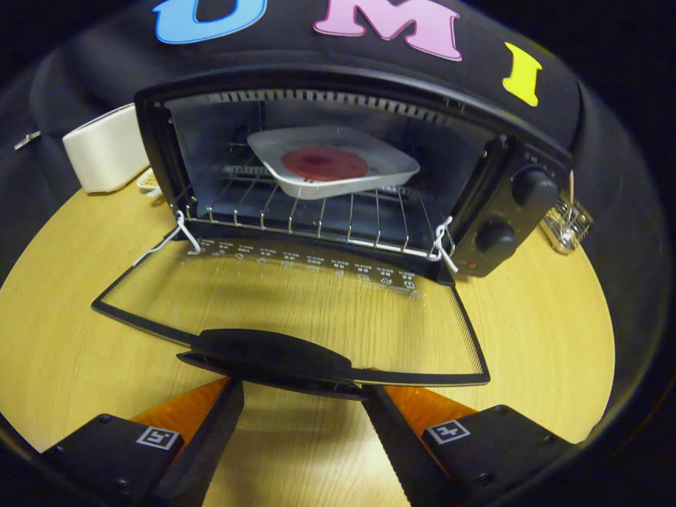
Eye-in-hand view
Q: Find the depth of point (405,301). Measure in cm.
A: The camera is 21.3 cm from point (405,301).
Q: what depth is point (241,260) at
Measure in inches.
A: Estimated at 8.5 in.
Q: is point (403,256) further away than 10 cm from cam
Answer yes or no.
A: yes
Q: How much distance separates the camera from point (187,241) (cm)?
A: That's 21.8 cm.
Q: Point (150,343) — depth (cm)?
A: 14.4 cm, roughly.
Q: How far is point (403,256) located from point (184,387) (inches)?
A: About 8.5 in, straight-line.
